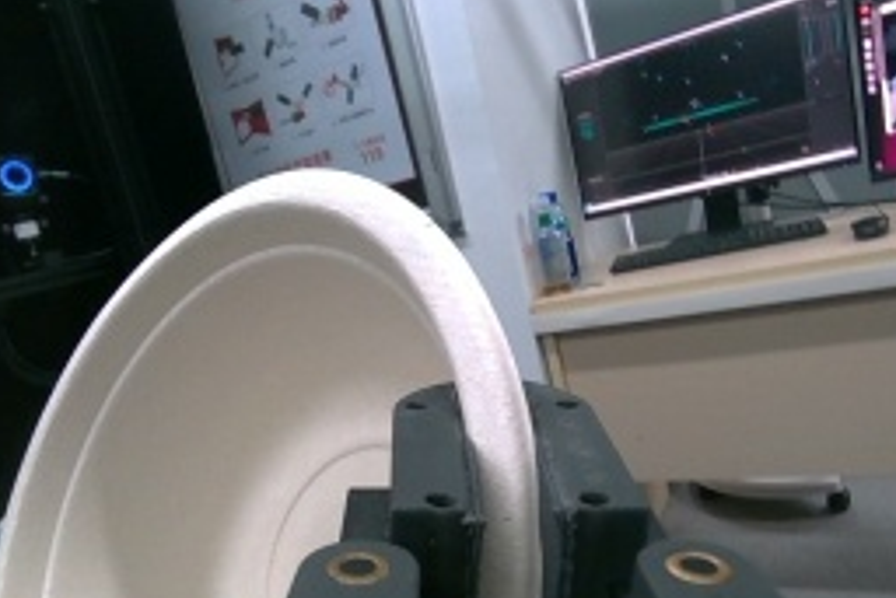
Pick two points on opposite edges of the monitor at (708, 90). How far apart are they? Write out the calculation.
Real size ≈ 35.5 cm
Opposite edges: (688, 29), (741, 188)
Size in pixels = sqrt((741 - 688)^2 + (188 - 29)^2) = 168 px
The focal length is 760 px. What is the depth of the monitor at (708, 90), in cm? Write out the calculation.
Depth = focal length * real size / size in pixels = 760 * 35.5 / 168 = 160.6 cm
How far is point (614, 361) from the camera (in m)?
1.517
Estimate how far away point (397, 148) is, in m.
1.548
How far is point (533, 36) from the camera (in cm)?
167.9
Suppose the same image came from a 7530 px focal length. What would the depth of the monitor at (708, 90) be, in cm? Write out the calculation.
Depth = focal length * real size / size in pixels = 7530 * 35.5 / 168 = 1591.2 cm
